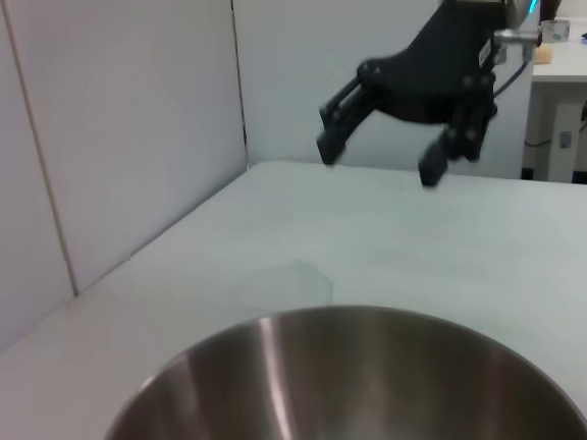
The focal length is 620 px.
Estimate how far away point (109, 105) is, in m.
0.589
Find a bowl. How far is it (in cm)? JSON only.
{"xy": [357, 387], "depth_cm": 37.7}
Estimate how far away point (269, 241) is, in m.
0.660
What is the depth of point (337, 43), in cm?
81.0
